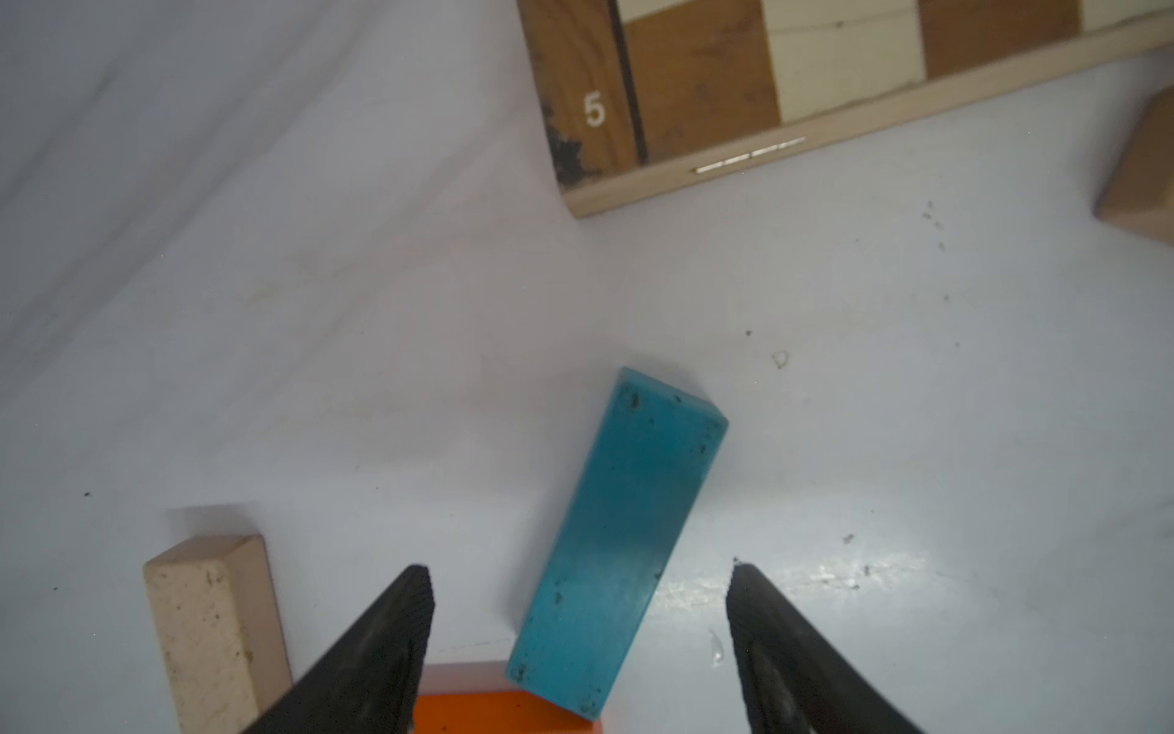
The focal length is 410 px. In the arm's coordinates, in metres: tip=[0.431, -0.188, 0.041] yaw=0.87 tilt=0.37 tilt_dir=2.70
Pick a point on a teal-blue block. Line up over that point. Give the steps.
Teal-blue block: pixel (619, 540)
Going straight down, the gripper lands at: (587, 552)
Gap right in the image ≈ 0.009 m
Gap up in the image ≈ 0.004 m
Image right, in the arm's axes = (cos(yaw), sin(yaw)) = (cos(0.87), sin(0.87)) = (0.645, 0.764)
Image up, in the arm's axes = (-sin(yaw), cos(yaw)) = (-0.764, 0.645)
Move = gap right · image right + gap up · image up = 0.009 · (0.645, 0.764) + 0.004 · (-0.764, 0.645) = (0.003, 0.009) m
Target = tip + move = (0.431, -0.188) + (0.003, 0.009) = (0.434, -0.179) m
Length of the move = √(0.003² + 0.009²) = 0.009 m
Already lined up (within 0.02 m)? 0.009 < 0.02, so yes
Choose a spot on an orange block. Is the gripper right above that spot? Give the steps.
Orange block: pixel (502, 705)
Going straight down, the gripper lands at: (587, 552)
Gap right in the image ≈ -0.028 m
Gap up in the image ≈ -0.057 m
Image right, in the arm's axes = (cos(yaw), sin(yaw)) = (cos(0.87), sin(0.87)) = (0.645, 0.764)
Image up, in the arm's axes = (-sin(yaw), cos(yaw)) = (-0.764, 0.645)
Move = gap right · image right + gap up · image up = -0.028 · (0.645, 0.764) + (-0.057) · (-0.764, 0.645) = (0.025, -0.058) m
Target = tip + move = (0.431, -0.188) + (0.025, -0.058) = (0.456, -0.246) m
Length of the move = √(0.025² + (-0.058)²) = 0.063 m
Lined up (within 0.02 m)? 0.063 ≥ 0.02, so no
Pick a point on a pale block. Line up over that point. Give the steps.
Pale block: pixel (213, 629)
Going straight down, the gripper lands at: (587, 552)
Gap right in the image ≈ -0.115 m
Gap up in the image ≈ -0.031 m
Image right, in the arm's axes = (cos(yaw), sin(yaw)) = (cos(0.87), sin(0.87)) = (0.645, 0.764)
Image up, in the arm's axes = (-sin(yaw), cos(yaw)) = (-0.764, 0.645)
Move = gap right · image right + gap up · image up = -0.115 · (0.645, 0.764) + (-0.031) · (-0.764, 0.645) = (-0.050, -0.108) m
Target = tip + move = (0.431, -0.188) + (-0.050, -0.108) = (0.381, -0.296) m
Length of the move = √((-0.050)² + (-0.108)²) = 0.119 m
Already lined up (within 0.02 m)? 0.119 ≥ 0.02, so no
